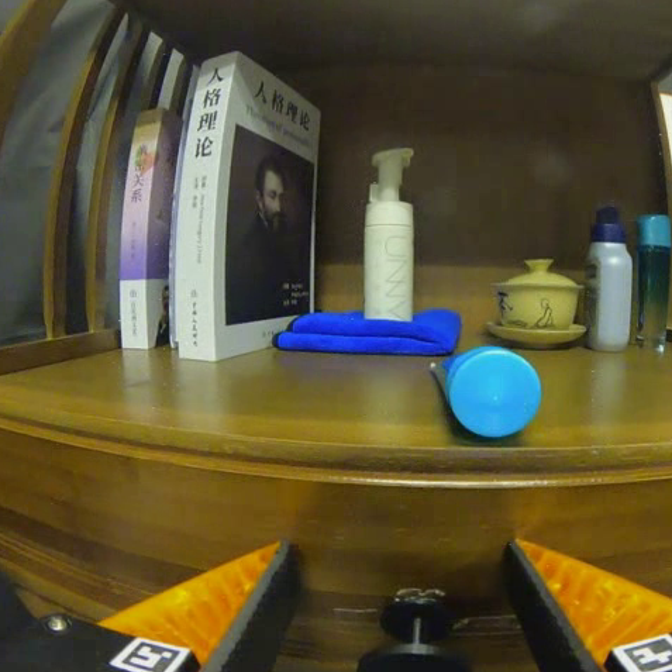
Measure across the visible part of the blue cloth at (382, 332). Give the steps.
Real size ≈ 14.1 cm
Edge pixels: (281, 332), (459, 332)
Apparent size = 459 - 281 = 178 px
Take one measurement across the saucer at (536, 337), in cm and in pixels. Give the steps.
Real size ≈ 7.6 cm
Edge pixels: (493, 334), (580, 336)
Apparent size = sqrt((580 - 493)^2 + (336 - 334)^2) = 87 px
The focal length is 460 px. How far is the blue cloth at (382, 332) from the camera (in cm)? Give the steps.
Depth = focal length * real size / apparent size = 460 * 14.1 / 178 = 36.4 cm
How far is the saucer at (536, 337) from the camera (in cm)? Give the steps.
Depth = focal length * real size / apparent size = 460 * 7.6 / 87 = 40.2 cm
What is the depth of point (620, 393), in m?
0.218
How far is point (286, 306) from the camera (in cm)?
39.3
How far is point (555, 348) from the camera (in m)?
0.383
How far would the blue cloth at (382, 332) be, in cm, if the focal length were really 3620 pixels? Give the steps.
Depth = focal length * real size / apparent size = 3620 * 14.1 / 178 = 286.8 cm
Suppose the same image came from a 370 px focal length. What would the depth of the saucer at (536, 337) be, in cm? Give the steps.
Depth = focal length * real size / apparent size = 370 * 7.6 / 87 = 32.3 cm
